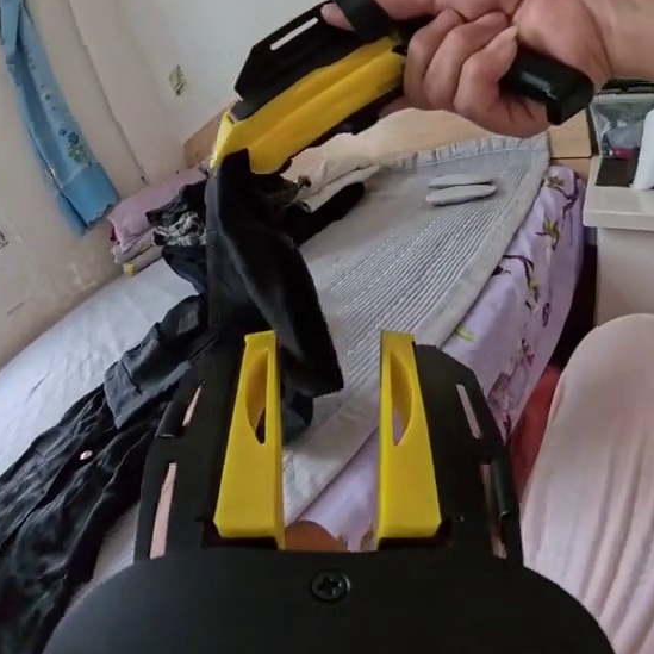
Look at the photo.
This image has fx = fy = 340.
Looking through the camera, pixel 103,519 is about 311 mm away.
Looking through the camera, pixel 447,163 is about 895 mm away.
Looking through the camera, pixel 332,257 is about 717 mm away.
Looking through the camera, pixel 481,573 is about 46 mm away.
